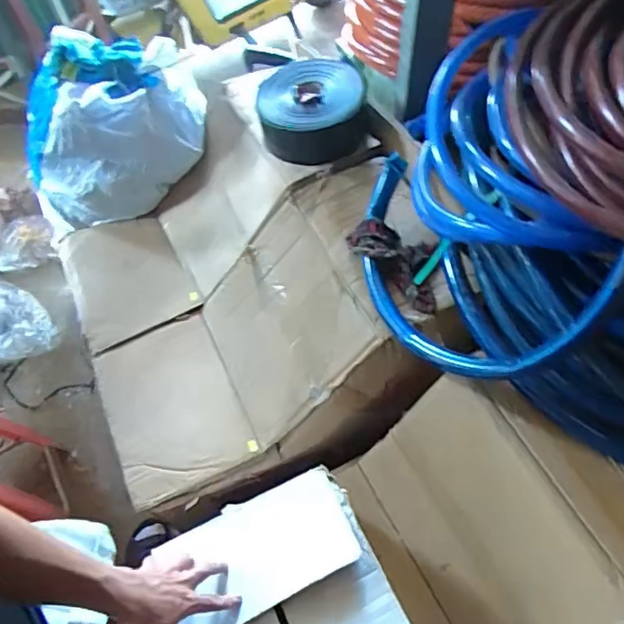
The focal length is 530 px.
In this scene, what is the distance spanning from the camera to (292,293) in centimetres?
106.0

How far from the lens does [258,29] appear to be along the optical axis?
240.5 cm

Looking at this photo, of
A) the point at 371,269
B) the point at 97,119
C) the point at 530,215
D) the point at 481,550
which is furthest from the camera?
the point at 97,119

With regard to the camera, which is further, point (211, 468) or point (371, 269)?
point (211, 468)

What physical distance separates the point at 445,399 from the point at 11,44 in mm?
2520

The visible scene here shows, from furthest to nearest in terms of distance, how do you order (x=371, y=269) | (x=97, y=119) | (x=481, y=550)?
(x=97, y=119) → (x=371, y=269) → (x=481, y=550)

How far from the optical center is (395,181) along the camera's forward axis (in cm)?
98.6

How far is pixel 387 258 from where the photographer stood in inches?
35.77

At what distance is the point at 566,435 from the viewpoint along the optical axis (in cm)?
70.9

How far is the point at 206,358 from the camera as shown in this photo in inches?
45.36

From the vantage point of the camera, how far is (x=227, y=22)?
2365mm

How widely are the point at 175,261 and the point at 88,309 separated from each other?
226mm

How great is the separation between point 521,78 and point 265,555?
75.1cm

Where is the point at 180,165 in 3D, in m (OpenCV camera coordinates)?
(-0.312, -0.349, 1.266)

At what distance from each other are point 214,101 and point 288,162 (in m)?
0.294

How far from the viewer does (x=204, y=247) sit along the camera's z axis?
1.243 meters

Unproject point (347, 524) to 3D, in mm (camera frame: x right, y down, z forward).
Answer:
(50, 299, 749)

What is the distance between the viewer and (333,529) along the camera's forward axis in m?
0.747

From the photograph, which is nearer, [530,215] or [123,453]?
[530,215]

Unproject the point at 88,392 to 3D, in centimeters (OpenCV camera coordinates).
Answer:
(-70.1, 25.3, 167.1)

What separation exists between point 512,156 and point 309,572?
0.616 m

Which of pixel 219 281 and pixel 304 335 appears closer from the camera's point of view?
pixel 304 335

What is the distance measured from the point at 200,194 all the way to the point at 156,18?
1389 millimetres
